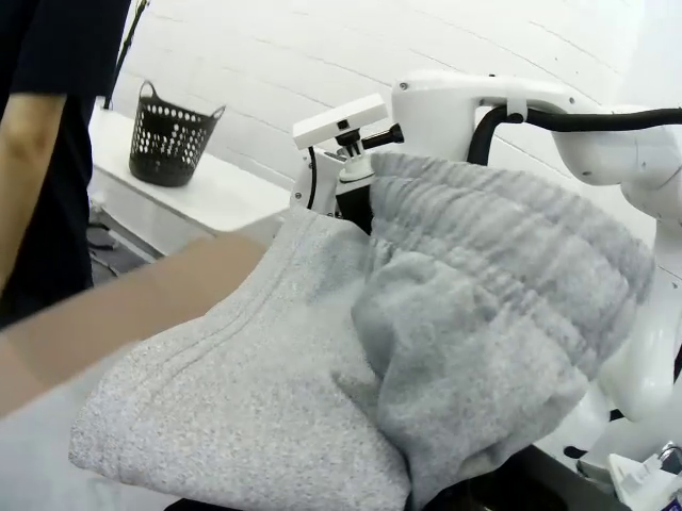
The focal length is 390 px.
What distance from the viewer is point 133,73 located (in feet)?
5.962

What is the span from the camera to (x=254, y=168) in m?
1.787

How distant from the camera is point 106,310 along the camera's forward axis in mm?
455

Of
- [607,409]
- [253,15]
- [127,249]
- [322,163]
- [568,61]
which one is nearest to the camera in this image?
[322,163]

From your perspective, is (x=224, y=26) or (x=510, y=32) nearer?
(x=510, y=32)

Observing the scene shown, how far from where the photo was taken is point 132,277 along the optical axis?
545mm

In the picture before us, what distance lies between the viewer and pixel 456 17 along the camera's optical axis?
143.9 centimetres

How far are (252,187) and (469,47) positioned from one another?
1.153 metres

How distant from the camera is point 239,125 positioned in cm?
175.4

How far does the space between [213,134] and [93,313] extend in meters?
1.554

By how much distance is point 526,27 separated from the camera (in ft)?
4.506

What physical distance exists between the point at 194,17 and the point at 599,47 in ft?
6.712

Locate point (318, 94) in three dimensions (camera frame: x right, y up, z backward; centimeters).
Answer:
(-9.9, 76.5, -165.5)

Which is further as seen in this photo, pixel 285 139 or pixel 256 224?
pixel 285 139

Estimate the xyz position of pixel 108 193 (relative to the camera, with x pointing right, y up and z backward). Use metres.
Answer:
(-1.383, 0.403, -1.988)

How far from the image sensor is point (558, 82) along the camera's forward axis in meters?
1.420

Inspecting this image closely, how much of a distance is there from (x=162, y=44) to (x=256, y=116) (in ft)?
2.538

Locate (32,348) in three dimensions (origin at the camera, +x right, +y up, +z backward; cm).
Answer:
(-35.6, -10.2, -33.6)

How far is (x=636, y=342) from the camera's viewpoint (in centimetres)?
51.1

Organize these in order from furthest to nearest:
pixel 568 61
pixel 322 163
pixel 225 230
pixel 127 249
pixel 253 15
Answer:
pixel 127 249 → pixel 253 15 → pixel 568 61 → pixel 225 230 → pixel 322 163

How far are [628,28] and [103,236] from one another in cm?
299.7

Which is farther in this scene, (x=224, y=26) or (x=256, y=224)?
(x=224, y=26)

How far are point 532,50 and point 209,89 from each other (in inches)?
61.82
